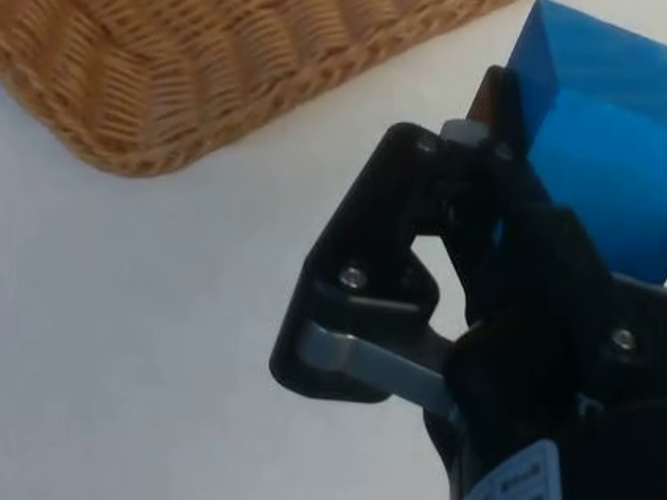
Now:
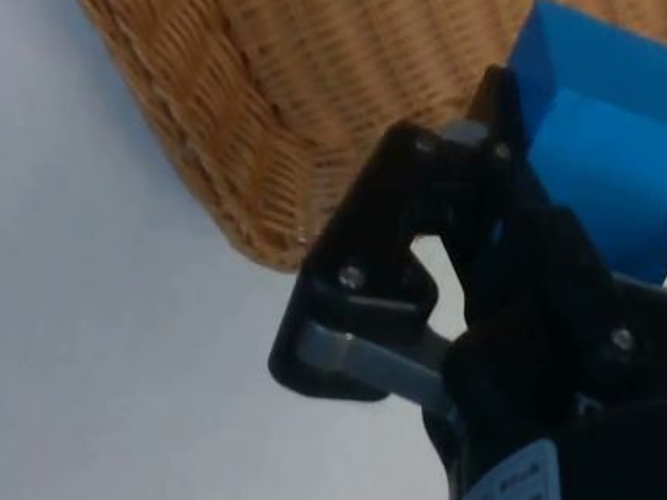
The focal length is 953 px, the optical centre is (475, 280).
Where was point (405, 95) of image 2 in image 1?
[222, 1]
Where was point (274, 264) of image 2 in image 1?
[117, 169]
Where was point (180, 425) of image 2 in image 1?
[88, 343]
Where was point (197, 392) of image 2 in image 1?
[98, 310]
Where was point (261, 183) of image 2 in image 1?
[97, 96]
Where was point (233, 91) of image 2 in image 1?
[58, 15]
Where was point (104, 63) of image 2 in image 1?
out of view
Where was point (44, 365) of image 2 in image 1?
out of view
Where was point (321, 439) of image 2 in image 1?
[223, 344]
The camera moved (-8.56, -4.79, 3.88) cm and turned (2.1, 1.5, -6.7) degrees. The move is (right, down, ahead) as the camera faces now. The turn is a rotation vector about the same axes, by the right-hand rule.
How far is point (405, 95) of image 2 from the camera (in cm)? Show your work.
In image 1: (222, 1)
Lens distortion: small
With the camera's turn undone = (222, 1) rotated by (-2.1, -1.5, 6.7) degrees = (230, 8)
Shift in x = 230 − 405 = -175 px
Pixels from centre = 230 − 475 = -245 px
Depth = (focal length × move right − pixels from centre × move ahead) / shift = (953 × (-8.56) − (-245) × 3.88) / (-175) = (-8157.68 − (-950.6)) / (-175) = -7207.08 / (-175) = 41.2 cm
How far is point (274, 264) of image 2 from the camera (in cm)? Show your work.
In image 1: (117, 169)
Lens distortion: small
With the camera's turn undone = (117, 169) rotated by (-2.1, -1.5, 6.7) degrees = (103, 161)
Shift in x = 103 − 274 = -171 px
Pixels from centre = 103 − 475 = -372 px
Depth = (focal length × move right − pixels from centre × move ahead) / shift = (953 × (-8.56) − (-372) × 3.88) / (-171) = (-8157.68 − (-1443.36)) / (-171) = -6714.32 / (-171) = 39.3 cm
